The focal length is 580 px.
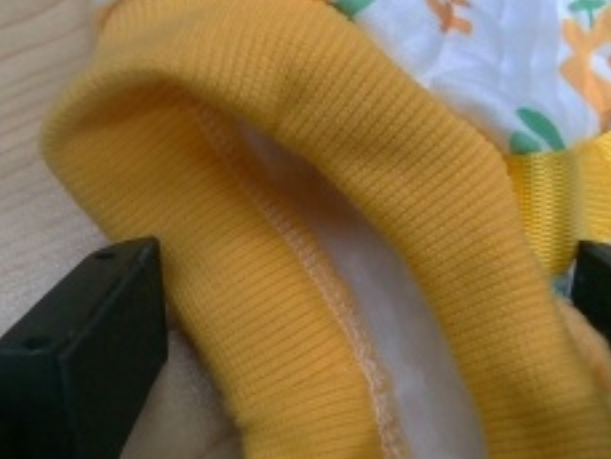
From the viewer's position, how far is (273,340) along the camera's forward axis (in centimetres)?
8.2

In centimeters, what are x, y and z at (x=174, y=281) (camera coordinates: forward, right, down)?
(8.7, -2.0, 0.8)

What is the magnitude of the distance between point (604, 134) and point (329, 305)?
0.071 meters

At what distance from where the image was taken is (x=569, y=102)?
0.119 meters

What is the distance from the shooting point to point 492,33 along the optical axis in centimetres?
9.4

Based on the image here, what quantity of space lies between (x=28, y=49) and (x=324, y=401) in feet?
0.315

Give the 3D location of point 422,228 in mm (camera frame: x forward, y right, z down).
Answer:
(73, 15, 0)

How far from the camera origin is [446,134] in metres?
0.071

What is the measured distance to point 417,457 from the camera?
0.080 meters

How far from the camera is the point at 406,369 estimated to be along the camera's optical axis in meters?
0.082

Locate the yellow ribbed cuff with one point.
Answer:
(372,228)

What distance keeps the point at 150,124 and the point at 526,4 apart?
0.072m

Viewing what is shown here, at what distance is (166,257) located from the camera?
0.288 feet

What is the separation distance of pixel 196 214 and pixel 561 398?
5.6 cm

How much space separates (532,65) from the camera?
4.00 inches

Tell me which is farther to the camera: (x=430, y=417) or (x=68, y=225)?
(x=68, y=225)

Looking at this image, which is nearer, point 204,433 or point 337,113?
point 337,113

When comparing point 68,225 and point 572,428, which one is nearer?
point 572,428
